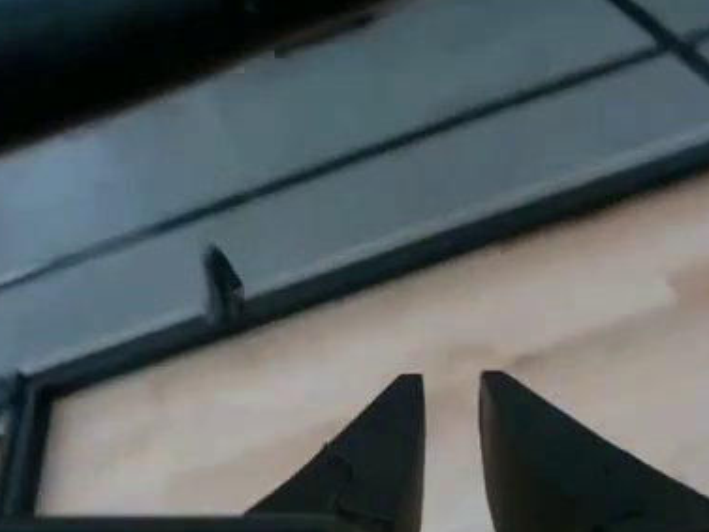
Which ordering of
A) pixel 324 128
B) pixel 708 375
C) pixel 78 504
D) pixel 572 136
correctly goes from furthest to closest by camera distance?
pixel 324 128 > pixel 572 136 > pixel 78 504 > pixel 708 375

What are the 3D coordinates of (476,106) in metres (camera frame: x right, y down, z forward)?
(0.422, -0.547, 2.096)

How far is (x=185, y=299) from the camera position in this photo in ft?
6.058

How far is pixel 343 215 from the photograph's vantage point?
6.237ft

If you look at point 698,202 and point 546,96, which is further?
point 546,96

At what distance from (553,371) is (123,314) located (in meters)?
1.739

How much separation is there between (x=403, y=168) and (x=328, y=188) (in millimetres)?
254

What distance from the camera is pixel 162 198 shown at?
7.453 feet

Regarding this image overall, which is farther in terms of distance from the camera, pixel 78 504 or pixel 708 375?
pixel 78 504

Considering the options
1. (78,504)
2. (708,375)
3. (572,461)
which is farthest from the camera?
(78,504)

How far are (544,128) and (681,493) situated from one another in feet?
6.524

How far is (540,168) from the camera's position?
1780 mm

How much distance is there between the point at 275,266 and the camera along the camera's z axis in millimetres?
1834

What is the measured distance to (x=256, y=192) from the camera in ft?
6.942

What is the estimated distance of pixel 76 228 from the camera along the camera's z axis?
7.553 ft

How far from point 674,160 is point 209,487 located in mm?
388

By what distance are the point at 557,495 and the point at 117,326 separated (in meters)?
1.941

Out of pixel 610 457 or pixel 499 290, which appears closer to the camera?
pixel 610 457

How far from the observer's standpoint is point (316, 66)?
2618mm

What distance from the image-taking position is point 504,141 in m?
1.915

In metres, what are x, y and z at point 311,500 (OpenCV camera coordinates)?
(-0.004, 0.024, 0.062)

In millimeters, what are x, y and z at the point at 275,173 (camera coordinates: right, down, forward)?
(-271, -317, 2162)

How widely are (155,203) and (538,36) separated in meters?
1.551
